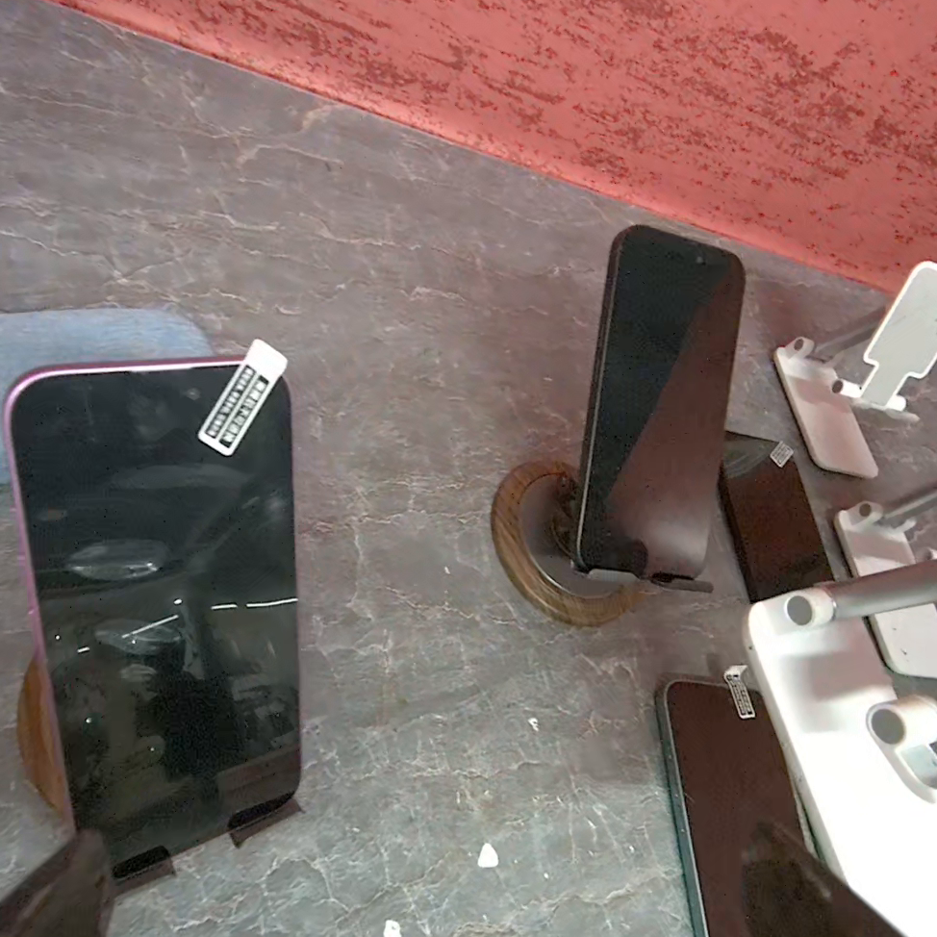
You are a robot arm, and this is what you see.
Query: Let's figure out how wide the purple-edged phone is. Tell me briefly.
Result: About 7.1 cm.
Query: Which is the more distant of the purple-edged phone and the white folding stand at [936, 298]? Tell me briefly.
Result: It's the white folding stand.
Query: From the white folding stand at [936, 298], how far is the purple-edged phone at [160, 567]? Tell me briefly.
Result: I'd say 52.7 cm.
Query: Before I go further, how long is the purple-edged phone? Tell me briefly.
Result: 14.5 cm, roughly.
